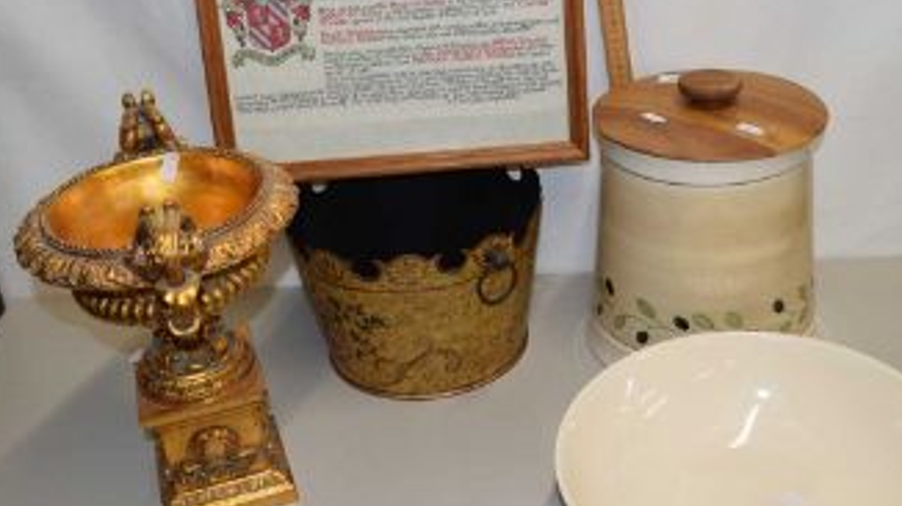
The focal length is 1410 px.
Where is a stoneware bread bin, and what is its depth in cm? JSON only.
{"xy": [704, 208], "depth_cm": 128.4}
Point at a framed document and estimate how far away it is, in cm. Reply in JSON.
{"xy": [394, 15], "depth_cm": 137.8}
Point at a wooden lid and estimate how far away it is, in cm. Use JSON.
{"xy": [712, 114], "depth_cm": 132.3}
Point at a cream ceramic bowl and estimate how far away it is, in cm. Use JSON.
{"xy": [762, 476], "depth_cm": 125.2}
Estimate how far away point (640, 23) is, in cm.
144.9
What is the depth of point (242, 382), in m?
1.24
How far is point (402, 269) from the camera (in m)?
1.28
